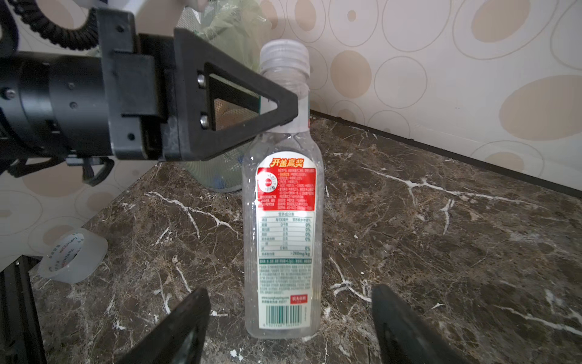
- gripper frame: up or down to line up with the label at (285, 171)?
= up
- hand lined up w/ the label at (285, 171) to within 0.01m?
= No
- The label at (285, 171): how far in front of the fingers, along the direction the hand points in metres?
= 0.066
